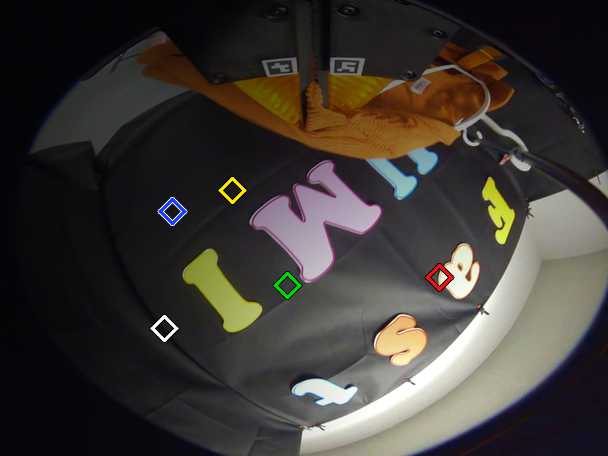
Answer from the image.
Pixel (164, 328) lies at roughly 54.2 centimetres from the camera.
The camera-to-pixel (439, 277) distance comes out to 60.2 centimetres.
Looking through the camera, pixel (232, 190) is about 58.9 centimetres away.
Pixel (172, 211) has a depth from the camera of 58.0 centimetres.
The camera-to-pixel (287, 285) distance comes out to 57.6 centimetres.
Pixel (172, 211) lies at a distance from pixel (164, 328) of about 50.7 centimetres.
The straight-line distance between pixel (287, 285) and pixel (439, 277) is 54.2 centimetres.
